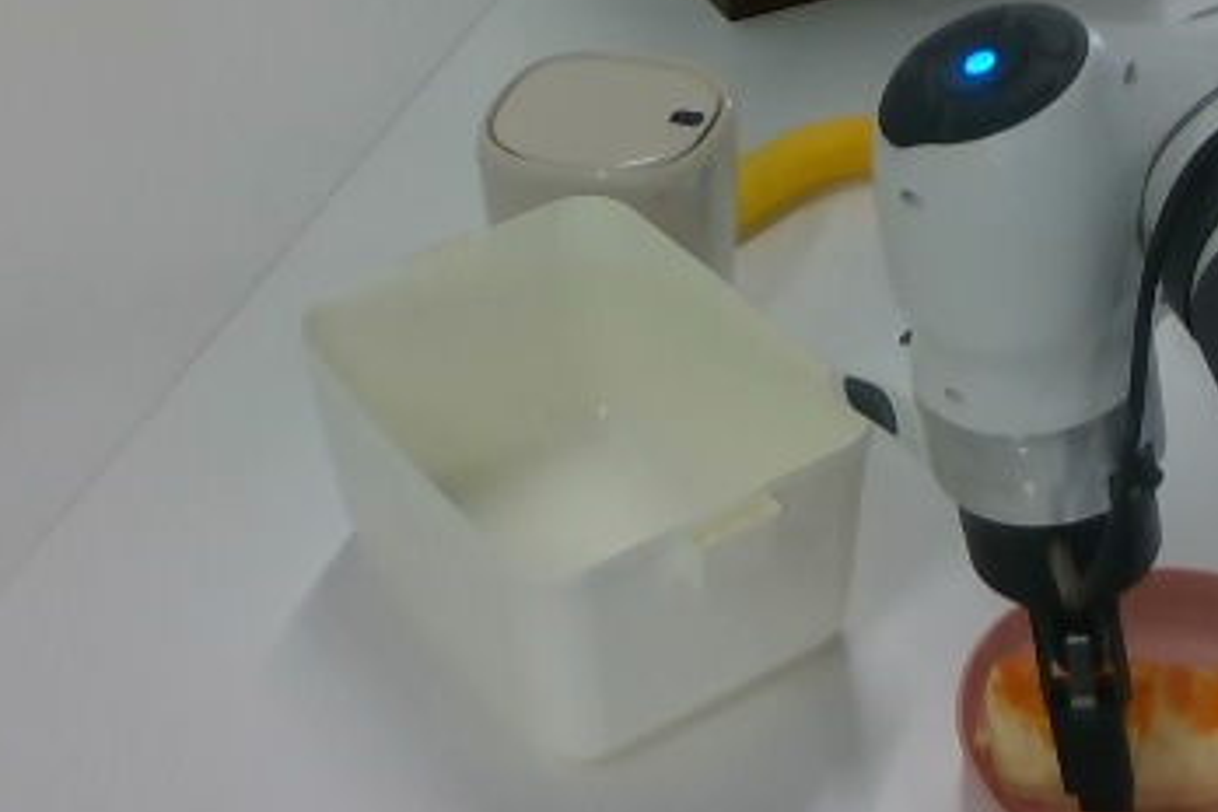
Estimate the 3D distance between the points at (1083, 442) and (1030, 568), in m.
0.07
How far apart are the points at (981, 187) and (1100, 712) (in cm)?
23.4
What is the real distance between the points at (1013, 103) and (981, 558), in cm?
21.5
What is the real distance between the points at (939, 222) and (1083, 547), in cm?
16.5
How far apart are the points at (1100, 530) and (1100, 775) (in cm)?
11.1
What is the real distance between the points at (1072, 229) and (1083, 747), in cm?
23.1
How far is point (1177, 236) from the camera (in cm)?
68.9
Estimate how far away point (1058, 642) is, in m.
0.81
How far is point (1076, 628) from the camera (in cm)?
81.0
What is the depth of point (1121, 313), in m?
0.73
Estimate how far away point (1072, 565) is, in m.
0.79
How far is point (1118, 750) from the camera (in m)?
0.81
